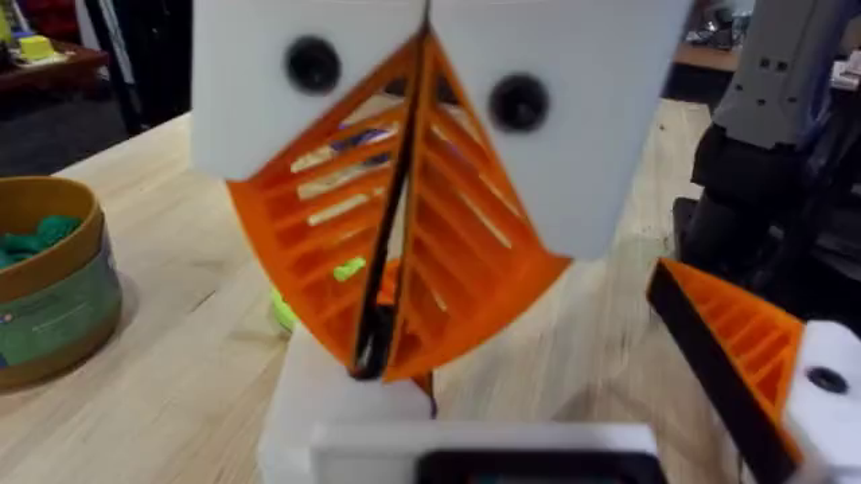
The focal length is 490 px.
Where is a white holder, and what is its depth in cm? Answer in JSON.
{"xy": [828, 402], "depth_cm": 13.2}
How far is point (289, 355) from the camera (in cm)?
13.6
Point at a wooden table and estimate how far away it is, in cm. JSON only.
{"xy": [176, 390], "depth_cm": 33.8}
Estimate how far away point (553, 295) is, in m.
0.43
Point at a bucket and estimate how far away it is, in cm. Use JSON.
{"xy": [49, 303], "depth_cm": 31.2}
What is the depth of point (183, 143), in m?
0.67
